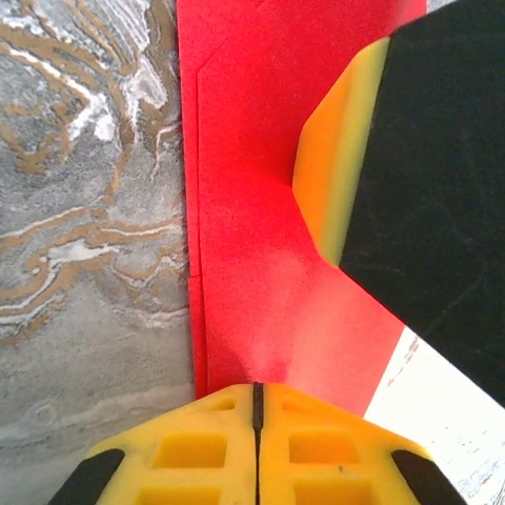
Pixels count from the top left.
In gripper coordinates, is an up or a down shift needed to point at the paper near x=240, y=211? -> Up.
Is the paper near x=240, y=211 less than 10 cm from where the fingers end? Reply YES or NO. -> YES.
